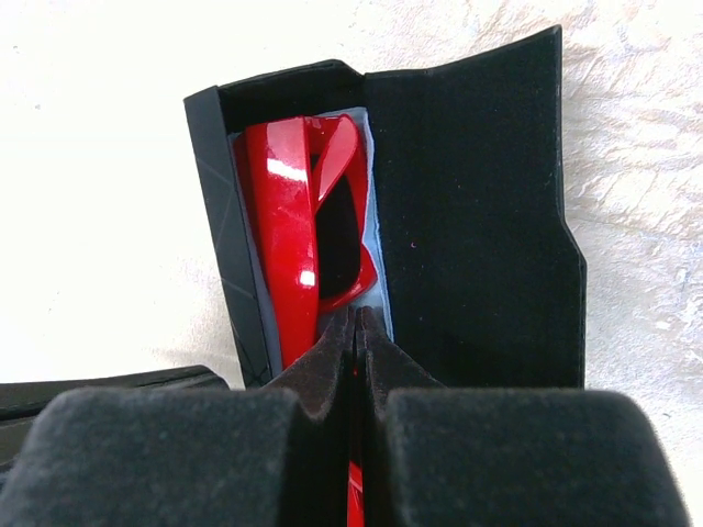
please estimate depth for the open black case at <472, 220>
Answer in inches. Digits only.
5.1
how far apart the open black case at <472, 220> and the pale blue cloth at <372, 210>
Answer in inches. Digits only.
1.2
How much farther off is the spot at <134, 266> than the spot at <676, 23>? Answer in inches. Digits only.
2.7
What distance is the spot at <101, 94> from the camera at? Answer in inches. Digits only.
6.4
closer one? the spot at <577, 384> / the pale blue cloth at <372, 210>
spot at <577, 384>
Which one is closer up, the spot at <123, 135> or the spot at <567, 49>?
spot at <567, 49>
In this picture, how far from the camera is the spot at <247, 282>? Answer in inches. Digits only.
5.1
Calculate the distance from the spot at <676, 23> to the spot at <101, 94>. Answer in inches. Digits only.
7.4
